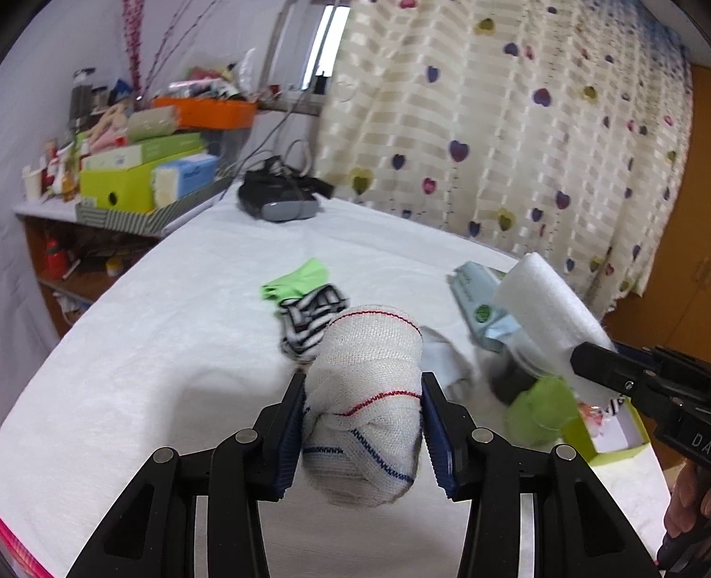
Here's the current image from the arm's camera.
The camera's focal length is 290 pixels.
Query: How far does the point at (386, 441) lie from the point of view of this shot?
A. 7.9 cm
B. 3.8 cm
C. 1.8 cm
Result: A.
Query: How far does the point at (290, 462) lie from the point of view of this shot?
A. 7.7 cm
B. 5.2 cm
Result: A.
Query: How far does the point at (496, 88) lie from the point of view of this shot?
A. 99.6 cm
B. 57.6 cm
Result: B.
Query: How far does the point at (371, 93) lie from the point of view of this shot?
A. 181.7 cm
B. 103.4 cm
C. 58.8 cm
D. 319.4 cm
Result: C.
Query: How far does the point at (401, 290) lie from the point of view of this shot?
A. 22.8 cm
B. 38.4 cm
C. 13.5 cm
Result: B.
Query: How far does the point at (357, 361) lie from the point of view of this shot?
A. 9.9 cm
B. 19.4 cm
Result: A.
